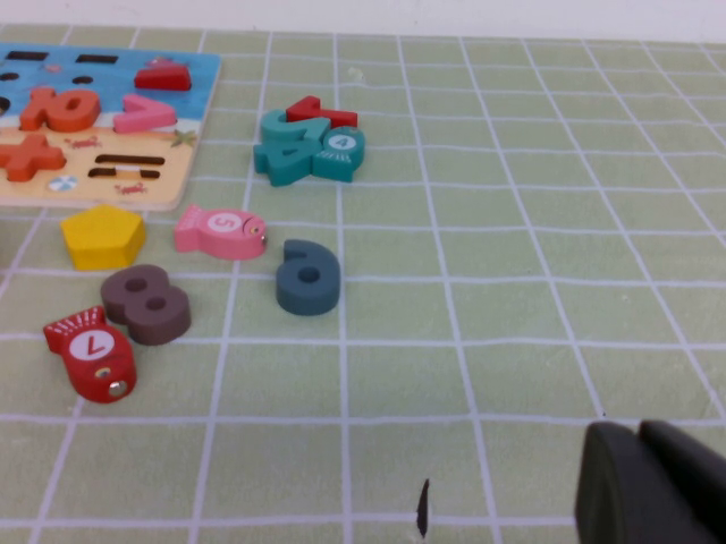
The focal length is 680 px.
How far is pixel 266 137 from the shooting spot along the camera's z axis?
18.27 inches

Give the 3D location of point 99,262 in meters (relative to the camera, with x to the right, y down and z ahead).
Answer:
(-0.136, -0.009, 0.368)

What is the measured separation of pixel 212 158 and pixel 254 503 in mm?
256

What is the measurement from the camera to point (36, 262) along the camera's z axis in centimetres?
37.1

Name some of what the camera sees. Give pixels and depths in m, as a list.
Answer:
- red fish (92, 351): 0.302 m

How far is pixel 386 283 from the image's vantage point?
0.383 metres

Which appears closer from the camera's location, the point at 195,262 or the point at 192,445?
the point at 192,445

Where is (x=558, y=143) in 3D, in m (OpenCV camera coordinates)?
(0.153, -0.102, 0.516)

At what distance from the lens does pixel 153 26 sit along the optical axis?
1.976 ft

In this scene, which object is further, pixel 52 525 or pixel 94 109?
pixel 94 109

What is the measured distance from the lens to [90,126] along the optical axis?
0.462 meters

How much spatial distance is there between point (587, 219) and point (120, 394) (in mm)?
303

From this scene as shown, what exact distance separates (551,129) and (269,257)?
26.4cm

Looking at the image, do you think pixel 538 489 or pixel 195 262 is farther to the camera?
pixel 195 262

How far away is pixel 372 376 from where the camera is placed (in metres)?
0.333

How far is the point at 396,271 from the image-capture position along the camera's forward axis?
39.2 centimetres

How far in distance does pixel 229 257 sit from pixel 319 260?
5.4 cm

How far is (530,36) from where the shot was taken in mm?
656
